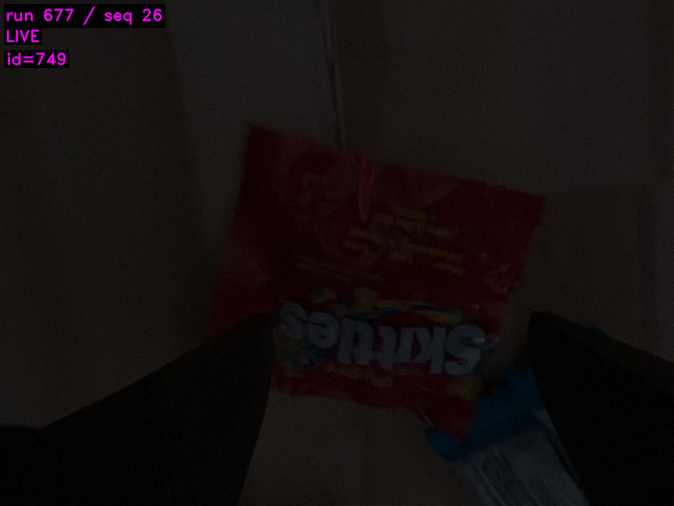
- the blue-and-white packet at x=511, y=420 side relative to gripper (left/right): right
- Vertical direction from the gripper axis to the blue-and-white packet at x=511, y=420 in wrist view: down
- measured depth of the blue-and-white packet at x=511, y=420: 5.0 in
